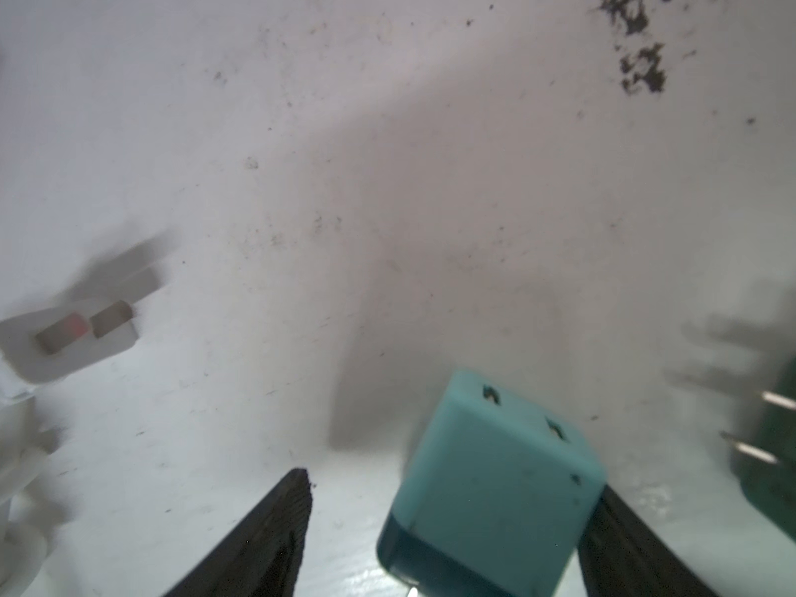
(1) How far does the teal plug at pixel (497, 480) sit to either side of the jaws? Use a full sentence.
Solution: Measured sideways from the fingers, the position of the teal plug at pixel (497, 480) is 1.3 centimeters right.
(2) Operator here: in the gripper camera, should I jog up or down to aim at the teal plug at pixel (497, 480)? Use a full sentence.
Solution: For the fingers to point right at the teal plug at pixel (497, 480), the wrist-cam view says move up.
